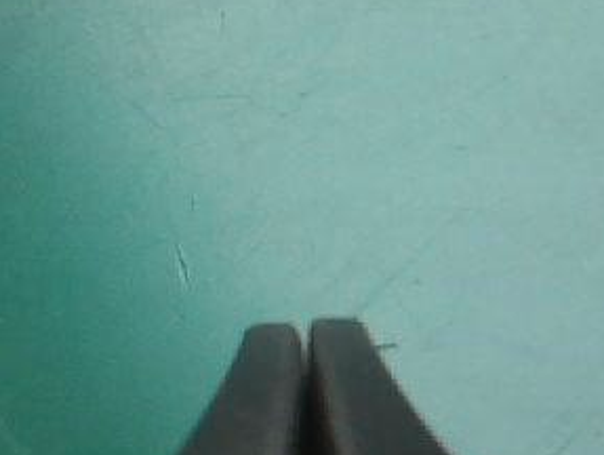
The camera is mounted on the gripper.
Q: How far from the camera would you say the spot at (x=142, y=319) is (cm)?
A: about 24.8 centimetres
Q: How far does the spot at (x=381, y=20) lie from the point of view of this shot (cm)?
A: about 26.8 centimetres
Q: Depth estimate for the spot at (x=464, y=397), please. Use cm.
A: about 23.4 centimetres
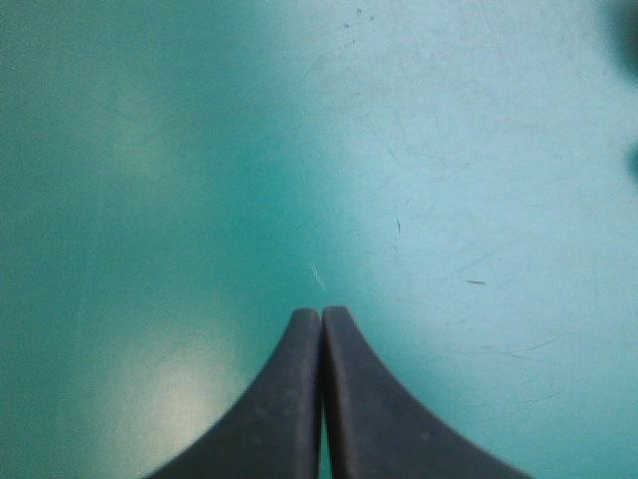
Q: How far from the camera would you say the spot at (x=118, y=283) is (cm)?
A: about 29.7 centimetres
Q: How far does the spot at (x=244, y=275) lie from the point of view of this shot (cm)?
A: about 28.6 centimetres
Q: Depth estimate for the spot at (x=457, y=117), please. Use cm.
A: about 29.0 centimetres
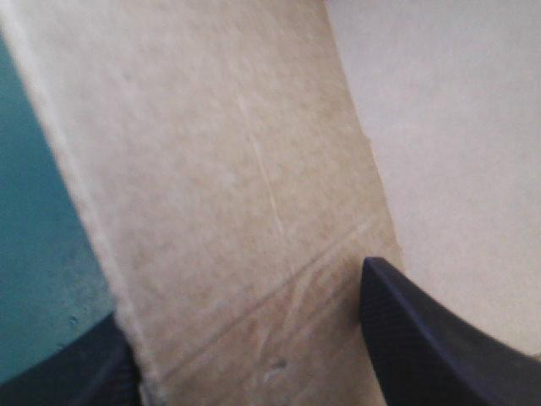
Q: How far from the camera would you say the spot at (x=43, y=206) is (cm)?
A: about 18.8 centimetres
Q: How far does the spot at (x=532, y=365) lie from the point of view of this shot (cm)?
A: about 6.7 centimetres
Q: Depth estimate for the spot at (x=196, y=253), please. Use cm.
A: about 8.9 centimetres
